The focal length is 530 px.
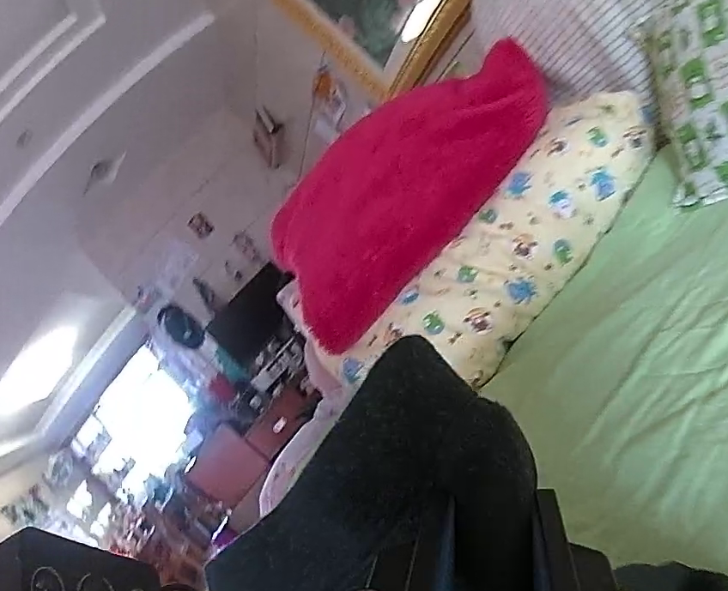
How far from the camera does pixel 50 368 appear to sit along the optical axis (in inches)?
146.80

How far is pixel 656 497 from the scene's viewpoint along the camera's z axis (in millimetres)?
252

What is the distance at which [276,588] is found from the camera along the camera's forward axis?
0.124 meters

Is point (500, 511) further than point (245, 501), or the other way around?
point (245, 501)

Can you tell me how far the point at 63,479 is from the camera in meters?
4.441

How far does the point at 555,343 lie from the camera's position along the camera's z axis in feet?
1.605

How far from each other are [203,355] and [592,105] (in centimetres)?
277.2

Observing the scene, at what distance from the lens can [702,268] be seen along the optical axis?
371 millimetres

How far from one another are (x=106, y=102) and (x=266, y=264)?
1400 mm

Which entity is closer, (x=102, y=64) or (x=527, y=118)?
(x=527, y=118)

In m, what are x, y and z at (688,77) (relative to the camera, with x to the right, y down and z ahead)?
(0.283, -0.217, 0.395)

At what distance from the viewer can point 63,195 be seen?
2.313 meters

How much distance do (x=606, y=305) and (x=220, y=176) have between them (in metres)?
2.910

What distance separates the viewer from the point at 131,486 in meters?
4.428

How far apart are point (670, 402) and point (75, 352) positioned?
4594 mm

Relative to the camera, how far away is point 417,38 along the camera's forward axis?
1.166 metres

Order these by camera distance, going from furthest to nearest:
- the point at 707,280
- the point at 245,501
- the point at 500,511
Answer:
the point at 245,501, the point at 707,280, the point at 500,511

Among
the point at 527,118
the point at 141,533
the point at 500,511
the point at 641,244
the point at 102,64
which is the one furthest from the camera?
the point at 141,533

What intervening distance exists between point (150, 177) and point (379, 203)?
271.6cm

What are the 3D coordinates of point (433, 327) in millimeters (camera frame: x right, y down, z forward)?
(74, 34, 564)

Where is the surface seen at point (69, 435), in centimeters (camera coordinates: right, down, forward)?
(-285.7, 116.0, 433.7)

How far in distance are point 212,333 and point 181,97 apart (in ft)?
4.215

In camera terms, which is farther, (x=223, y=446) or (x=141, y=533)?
(x=141, y=533)
